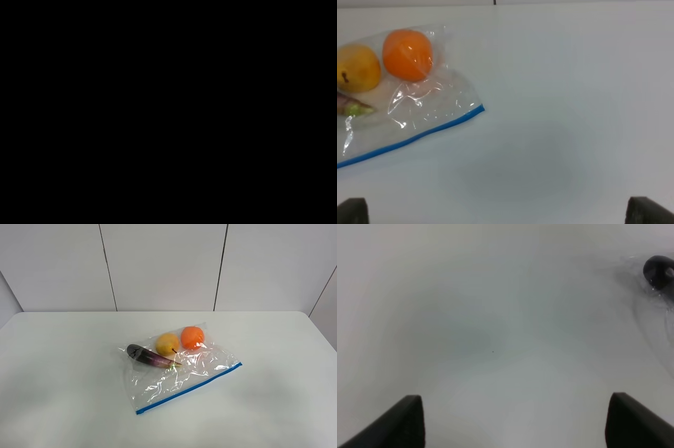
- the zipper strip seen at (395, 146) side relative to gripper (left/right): left
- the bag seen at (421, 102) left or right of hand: left
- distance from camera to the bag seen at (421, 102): 0.514m
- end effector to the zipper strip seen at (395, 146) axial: 0.328m
